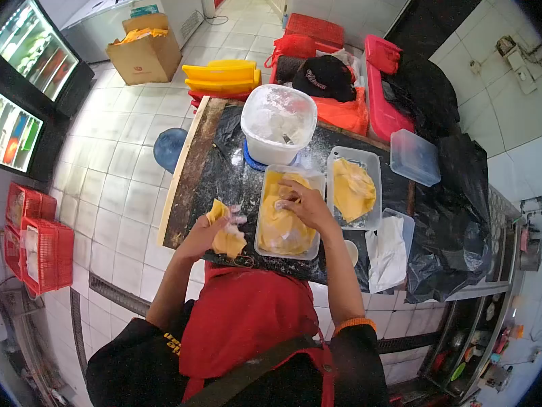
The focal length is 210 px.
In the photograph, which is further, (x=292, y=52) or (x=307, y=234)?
(x=292, y=52)

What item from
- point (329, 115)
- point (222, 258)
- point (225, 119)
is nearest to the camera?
point (222, 258)

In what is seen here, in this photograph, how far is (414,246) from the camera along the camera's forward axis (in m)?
0.608

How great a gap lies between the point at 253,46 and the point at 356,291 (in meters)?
2.190

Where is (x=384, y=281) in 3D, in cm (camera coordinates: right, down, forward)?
(37.5, 25.7, 57.7)

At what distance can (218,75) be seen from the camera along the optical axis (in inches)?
27.22

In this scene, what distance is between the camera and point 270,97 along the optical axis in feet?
1.595

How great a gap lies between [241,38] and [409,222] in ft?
7.071

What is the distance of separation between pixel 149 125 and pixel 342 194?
1.596 metres

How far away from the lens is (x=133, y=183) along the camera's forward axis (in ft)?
4.462

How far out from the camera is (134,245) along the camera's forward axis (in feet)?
4.449

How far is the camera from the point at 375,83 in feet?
2.292

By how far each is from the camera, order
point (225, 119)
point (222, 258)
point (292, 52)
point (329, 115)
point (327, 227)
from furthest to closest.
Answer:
point (292, 52)
point (329, 115)
point (225, 119)
point (222, 258)
point (327, 227)

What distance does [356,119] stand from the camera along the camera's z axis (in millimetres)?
721

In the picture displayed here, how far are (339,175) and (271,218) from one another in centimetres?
25.1

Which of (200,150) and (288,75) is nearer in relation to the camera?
(200,150)

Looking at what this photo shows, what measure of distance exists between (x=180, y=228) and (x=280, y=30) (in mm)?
2397

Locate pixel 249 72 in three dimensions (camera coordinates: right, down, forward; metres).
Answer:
(-0.083, -0.519, 0.707)

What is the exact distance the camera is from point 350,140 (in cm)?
64.2

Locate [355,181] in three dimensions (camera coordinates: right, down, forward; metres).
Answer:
(0.253, -0.065, 0.588)

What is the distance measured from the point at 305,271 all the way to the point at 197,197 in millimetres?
373

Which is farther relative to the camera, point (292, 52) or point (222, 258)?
point (292, 52)

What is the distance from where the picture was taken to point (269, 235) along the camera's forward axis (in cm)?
53.5
